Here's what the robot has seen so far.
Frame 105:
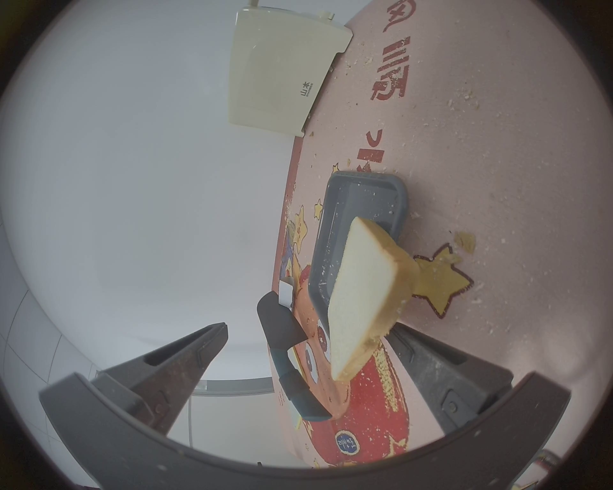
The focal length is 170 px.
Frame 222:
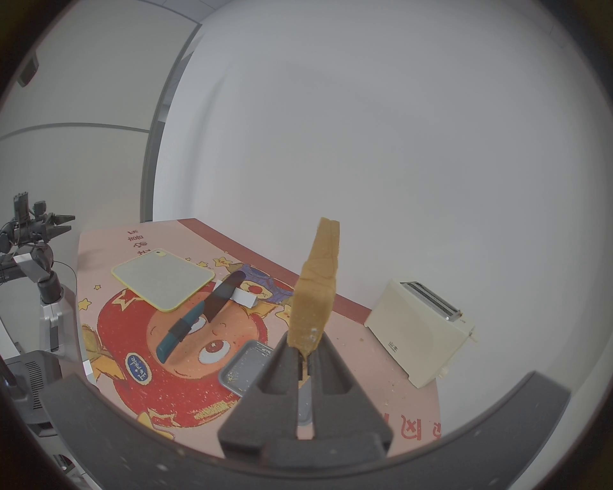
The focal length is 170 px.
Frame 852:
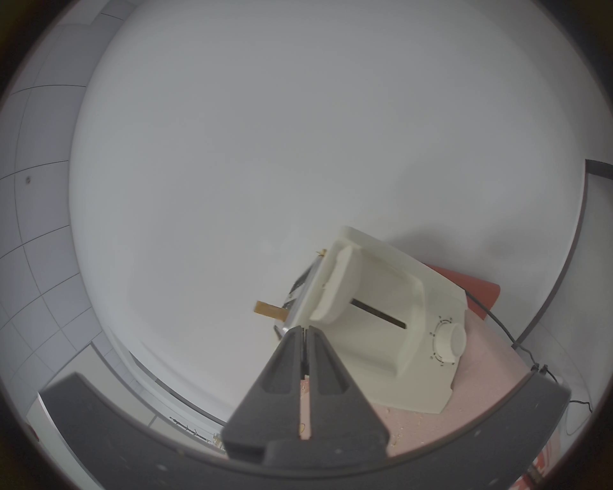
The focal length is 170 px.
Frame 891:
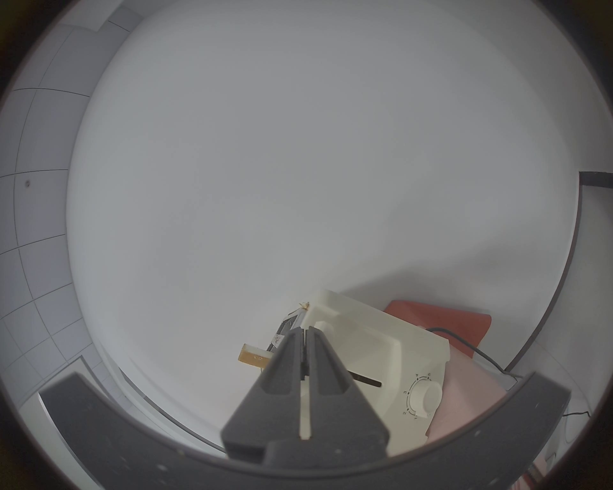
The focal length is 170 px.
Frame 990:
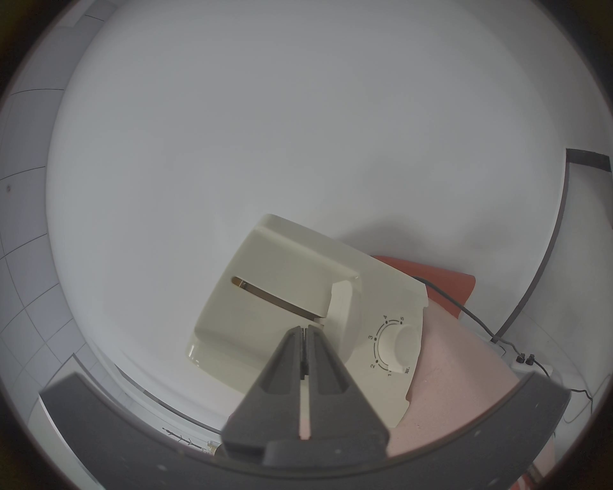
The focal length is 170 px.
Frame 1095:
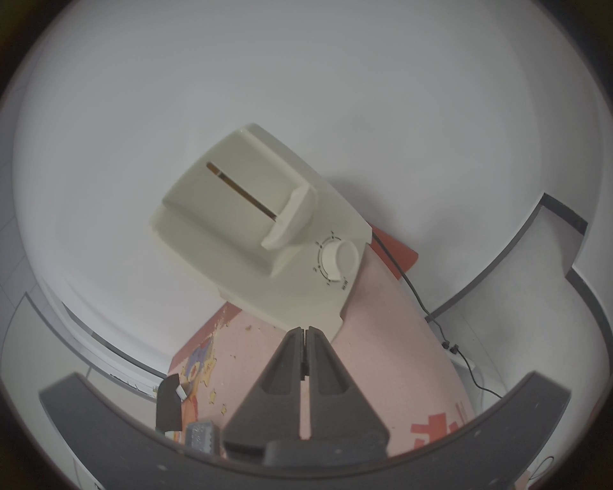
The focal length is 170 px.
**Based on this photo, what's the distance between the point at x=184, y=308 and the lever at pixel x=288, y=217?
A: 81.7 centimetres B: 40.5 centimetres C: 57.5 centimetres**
C

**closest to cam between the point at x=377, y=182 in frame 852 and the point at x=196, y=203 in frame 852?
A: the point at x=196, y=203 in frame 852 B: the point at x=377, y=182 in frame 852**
B

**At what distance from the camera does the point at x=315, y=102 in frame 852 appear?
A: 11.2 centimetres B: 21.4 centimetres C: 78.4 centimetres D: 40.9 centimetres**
B

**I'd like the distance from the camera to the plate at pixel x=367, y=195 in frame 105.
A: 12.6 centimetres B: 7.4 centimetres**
A

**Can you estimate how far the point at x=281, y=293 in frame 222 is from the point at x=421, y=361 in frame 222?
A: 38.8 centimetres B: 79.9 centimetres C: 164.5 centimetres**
A

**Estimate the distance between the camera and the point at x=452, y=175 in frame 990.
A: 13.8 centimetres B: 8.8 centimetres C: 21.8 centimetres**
C

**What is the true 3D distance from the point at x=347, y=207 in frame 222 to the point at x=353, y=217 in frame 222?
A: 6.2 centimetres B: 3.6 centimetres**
B

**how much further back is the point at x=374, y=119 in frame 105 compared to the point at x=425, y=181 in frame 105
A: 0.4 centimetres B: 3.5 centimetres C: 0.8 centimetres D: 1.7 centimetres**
B

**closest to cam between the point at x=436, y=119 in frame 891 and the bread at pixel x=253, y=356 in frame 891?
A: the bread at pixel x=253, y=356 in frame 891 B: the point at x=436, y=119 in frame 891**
A

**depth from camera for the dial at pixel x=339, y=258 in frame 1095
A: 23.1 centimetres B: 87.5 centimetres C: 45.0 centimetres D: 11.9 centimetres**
D

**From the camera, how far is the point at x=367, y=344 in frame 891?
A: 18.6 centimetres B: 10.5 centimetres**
B

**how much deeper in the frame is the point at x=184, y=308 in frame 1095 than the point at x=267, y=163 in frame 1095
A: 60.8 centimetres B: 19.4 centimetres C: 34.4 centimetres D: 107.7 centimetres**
C

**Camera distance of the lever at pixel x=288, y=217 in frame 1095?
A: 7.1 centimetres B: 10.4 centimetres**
B

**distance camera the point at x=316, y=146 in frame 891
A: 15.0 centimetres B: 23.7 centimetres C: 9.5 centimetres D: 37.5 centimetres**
B

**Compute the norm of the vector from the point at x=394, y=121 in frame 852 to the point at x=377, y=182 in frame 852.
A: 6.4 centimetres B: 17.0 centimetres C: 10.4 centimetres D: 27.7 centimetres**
C

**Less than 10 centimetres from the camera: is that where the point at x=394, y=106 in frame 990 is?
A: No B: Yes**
A

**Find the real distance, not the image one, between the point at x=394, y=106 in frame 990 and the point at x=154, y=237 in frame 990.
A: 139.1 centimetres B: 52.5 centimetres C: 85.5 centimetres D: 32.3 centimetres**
B

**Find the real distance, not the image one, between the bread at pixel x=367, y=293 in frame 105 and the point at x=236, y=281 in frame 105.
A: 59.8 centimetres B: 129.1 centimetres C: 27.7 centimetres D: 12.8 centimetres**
A

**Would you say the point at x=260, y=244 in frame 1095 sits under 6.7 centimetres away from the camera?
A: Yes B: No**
B

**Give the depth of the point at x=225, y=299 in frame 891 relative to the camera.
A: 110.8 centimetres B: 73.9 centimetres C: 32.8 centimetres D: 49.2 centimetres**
C

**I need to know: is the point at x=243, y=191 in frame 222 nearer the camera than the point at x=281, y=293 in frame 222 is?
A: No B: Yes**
A

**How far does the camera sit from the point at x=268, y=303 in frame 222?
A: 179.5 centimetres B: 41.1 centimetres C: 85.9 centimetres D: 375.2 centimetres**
B

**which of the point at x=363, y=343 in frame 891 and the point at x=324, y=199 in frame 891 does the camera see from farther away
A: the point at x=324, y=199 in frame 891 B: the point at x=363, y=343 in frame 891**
A

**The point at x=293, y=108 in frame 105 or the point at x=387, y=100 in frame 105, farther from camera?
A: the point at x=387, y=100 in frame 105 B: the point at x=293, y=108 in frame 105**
B

